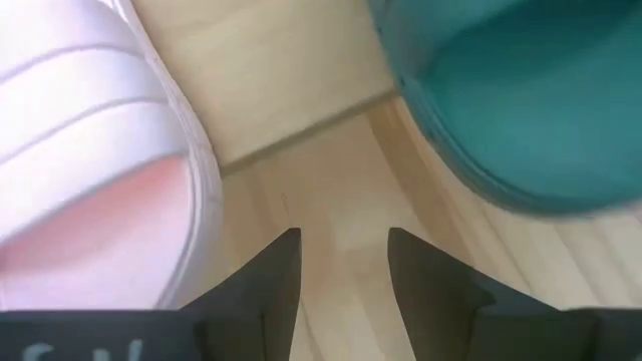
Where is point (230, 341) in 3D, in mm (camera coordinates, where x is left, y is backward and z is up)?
(11, -39, -19)

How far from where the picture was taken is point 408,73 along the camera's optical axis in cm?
11.2

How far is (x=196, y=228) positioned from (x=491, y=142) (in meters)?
0.107

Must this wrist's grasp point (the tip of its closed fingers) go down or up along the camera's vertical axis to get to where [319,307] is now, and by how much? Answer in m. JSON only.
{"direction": "down", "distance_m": 0.082}

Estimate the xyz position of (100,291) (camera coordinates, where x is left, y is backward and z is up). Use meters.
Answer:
(0.082, -0.123, -0.041)

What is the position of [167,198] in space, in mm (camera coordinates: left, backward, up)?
(57, -124, -5)

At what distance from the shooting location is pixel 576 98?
0.099 meters

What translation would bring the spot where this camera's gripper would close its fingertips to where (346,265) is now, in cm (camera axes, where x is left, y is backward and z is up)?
(-1.4, -15.9, -4.8)

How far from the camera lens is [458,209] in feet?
0.858

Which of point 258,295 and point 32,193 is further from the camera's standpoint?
point 32,193

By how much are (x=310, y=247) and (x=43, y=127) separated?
0.205 m

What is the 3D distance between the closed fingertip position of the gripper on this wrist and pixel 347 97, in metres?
0.066

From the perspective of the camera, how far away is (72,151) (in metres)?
0.105

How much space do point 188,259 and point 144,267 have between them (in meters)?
0.017

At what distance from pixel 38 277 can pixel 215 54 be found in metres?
0.123

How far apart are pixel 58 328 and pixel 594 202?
11.9 cm

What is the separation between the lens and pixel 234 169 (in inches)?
6.04

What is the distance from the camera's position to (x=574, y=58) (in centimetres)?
10.1

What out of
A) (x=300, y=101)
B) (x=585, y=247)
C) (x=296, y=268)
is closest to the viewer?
(x=296, y=268)

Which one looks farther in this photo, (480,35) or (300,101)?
(300,101)

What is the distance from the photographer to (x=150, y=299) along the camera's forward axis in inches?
4.48

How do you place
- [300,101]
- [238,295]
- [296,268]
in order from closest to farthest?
1. [238,295]
2. [296,268]
3. [300,101]

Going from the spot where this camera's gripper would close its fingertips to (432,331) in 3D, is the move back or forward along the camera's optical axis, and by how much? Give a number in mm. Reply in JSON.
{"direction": "back", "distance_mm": 33}

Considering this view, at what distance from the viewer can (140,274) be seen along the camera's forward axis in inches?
4.70

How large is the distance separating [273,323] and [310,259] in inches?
8.50

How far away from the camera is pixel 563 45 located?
102 millimetres

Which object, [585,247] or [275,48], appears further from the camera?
[585,247]
